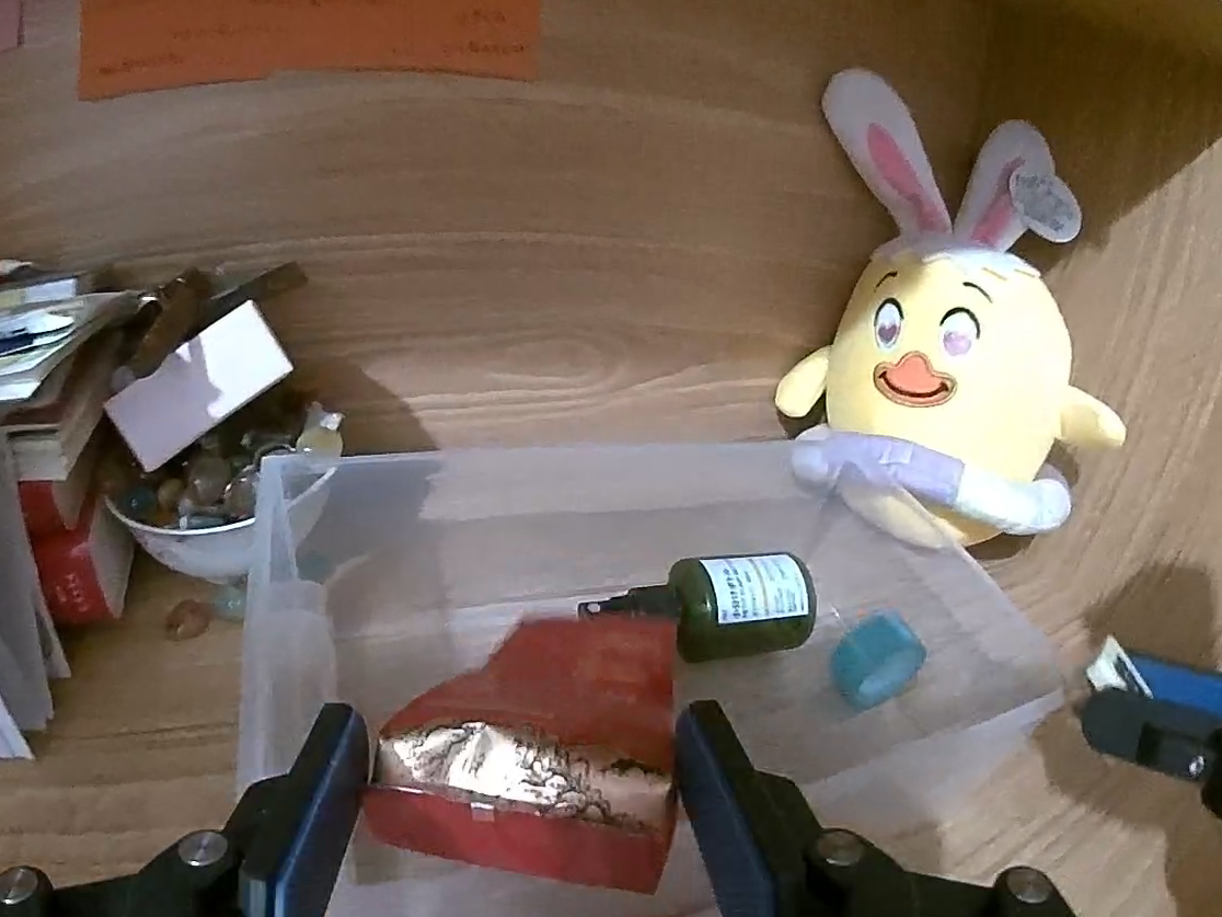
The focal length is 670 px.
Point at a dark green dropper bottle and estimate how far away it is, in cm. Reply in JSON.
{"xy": [744, 607], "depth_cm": 24.6}
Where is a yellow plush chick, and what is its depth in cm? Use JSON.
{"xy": [952, 410], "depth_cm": 28.6}
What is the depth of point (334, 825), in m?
0.094
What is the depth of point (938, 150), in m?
0.325
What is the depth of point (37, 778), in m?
0.193
